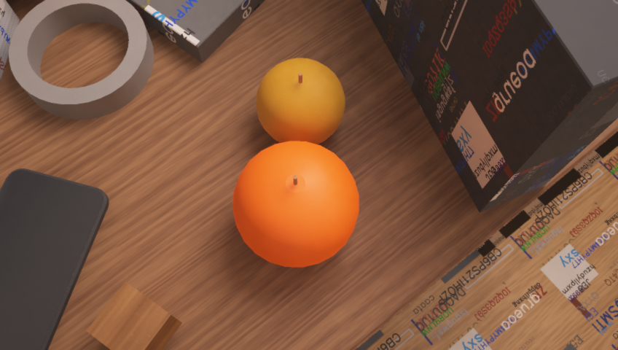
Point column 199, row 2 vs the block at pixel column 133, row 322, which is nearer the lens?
The block at pixel column 133, row 322.
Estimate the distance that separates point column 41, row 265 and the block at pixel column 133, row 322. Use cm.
9.0 cm.
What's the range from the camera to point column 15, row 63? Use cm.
43.7 cm.
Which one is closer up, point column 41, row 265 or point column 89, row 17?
Point column 41, row 265.
